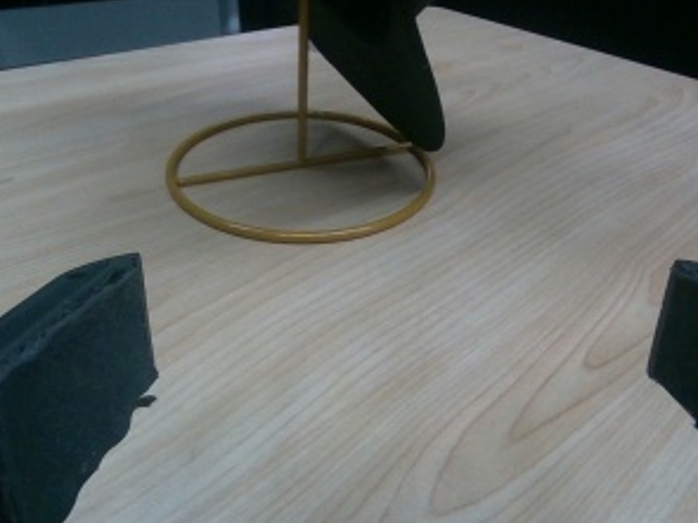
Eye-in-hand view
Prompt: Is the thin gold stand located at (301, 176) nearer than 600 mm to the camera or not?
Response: yes

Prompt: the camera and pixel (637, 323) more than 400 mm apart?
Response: no

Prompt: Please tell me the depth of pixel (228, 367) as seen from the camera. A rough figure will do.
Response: ~192 mm

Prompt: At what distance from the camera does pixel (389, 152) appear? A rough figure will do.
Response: ~335 mm

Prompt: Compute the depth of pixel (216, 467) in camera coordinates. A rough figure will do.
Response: ~161 mm

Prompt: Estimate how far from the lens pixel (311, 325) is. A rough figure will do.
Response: ~212 mm

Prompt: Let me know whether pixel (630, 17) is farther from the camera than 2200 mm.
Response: no

